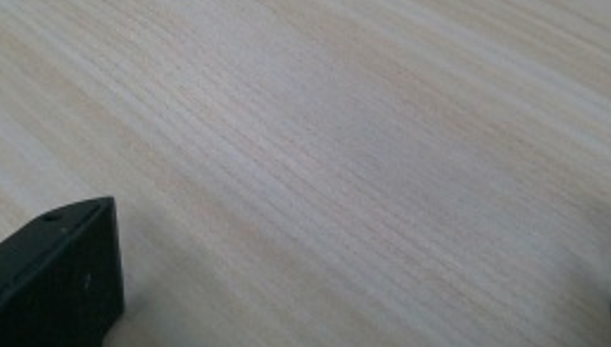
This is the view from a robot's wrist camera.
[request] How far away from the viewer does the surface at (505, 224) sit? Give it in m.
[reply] 0.103
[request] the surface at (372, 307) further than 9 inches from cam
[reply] no
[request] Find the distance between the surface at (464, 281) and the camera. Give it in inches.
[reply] 3.9
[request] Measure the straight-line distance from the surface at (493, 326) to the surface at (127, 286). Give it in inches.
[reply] 2.7
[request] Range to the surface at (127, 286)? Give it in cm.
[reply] 9.9
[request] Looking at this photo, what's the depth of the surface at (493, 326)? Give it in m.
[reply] 0.094
